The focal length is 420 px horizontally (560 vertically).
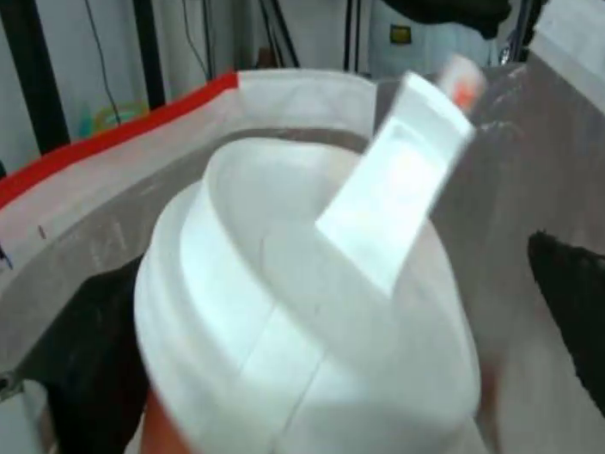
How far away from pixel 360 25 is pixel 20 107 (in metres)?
1.95

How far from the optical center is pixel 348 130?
280mm

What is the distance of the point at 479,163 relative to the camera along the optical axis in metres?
0.29

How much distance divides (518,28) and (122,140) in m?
1.04

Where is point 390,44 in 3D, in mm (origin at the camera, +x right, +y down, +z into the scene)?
(212, -329, 1002)

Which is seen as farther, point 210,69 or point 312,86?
point 210,69

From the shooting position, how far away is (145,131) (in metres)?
0.23

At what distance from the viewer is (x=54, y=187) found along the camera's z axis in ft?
0.67

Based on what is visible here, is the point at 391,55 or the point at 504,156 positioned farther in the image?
the point at 391,55

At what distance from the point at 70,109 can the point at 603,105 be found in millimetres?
1032

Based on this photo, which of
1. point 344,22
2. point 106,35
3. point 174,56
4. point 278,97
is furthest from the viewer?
point 344,22

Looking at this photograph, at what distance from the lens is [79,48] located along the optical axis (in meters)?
0.99

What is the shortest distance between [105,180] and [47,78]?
0.69 metres

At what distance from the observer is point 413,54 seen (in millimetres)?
968

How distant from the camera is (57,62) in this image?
3.029ft

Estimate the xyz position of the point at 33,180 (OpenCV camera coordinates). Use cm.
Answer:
(-12.3, -1.6, 19.8)

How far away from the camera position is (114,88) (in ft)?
3.82
